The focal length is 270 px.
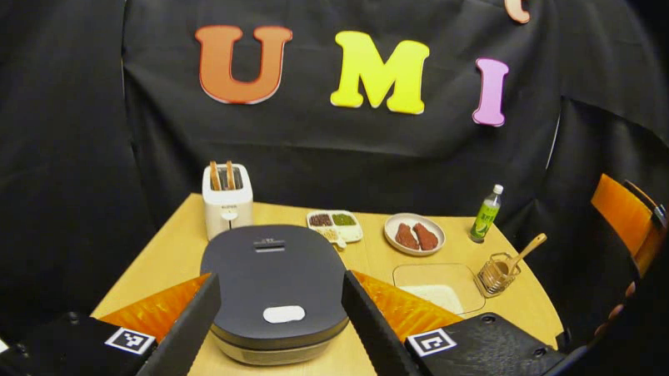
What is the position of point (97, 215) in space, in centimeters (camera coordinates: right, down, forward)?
(-77.2, 13.3, 62.1)

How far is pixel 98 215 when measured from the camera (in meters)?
0.62

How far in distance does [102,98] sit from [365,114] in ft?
2.82

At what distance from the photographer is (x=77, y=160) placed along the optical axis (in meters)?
0.51

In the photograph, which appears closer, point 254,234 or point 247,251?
point 247,251

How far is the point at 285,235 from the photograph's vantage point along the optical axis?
41.9cm

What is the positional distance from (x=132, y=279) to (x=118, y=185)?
0.47 meters

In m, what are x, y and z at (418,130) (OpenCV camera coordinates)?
(0.296, -0.218, 0.868)

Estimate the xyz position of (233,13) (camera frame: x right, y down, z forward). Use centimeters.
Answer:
(-29.2, -61.3, 61.1)

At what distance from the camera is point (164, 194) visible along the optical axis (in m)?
0.86

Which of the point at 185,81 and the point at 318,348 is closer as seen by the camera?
the point at 318,348

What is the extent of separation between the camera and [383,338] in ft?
0.29

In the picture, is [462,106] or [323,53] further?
[462,106]

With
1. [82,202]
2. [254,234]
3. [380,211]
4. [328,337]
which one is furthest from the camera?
[380,211]

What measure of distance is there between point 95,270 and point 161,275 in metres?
0.49

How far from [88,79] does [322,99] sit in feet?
2.47

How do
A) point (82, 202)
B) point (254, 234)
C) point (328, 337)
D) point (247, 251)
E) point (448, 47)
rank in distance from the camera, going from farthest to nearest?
point (448, 47) → point (82, 202) → point (254, 234) → point (247, 251) → point (328, 337)

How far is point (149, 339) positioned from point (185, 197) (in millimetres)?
954

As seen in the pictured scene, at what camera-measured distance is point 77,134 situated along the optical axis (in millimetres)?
484

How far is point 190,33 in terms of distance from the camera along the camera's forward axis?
0.61 meters

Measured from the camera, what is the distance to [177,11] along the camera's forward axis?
55.9 cm

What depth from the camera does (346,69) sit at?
2.468ft

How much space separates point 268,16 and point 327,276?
80.9 centimetres
